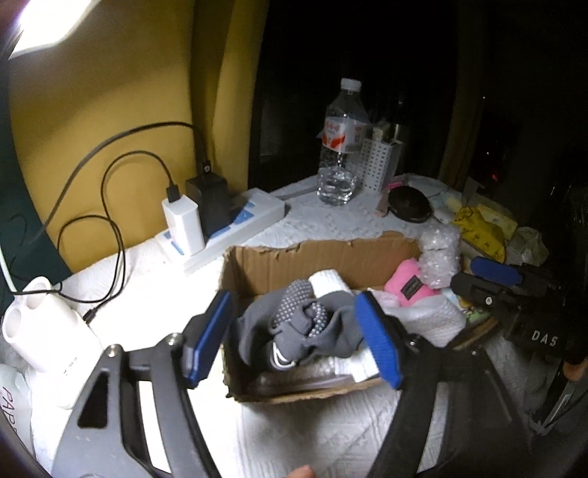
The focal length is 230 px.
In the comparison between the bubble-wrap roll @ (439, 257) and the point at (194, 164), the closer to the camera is the bubble-wrap roll @ (439, 257).
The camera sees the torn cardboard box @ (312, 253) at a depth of 20.8cm.
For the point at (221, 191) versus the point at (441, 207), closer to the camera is the point at (221, 191).
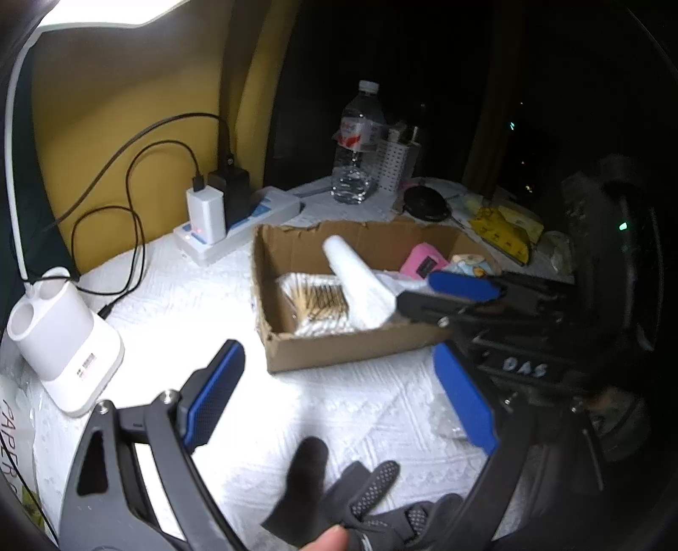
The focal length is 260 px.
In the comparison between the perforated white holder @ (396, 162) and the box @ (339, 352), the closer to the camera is the box.
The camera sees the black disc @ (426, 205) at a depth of 43.0cm.
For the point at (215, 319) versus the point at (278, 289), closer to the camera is the point at (215, 319).
